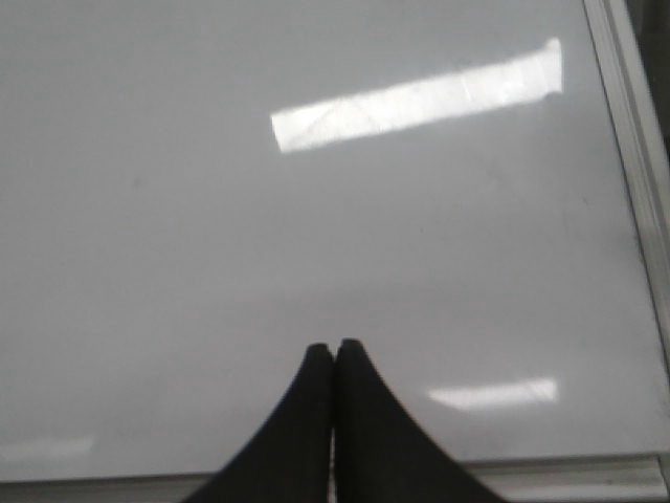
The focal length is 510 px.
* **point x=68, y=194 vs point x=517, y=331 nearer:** point x=517, y=331
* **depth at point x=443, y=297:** 24.1 centimeters
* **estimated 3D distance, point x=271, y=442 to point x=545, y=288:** 19.1 centimeters
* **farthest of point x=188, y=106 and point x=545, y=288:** point x=188, y=106
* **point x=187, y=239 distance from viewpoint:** 26.3 centimeters
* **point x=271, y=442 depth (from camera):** 7.6 centimeters
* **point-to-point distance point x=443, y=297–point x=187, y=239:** 13.1 centimeters
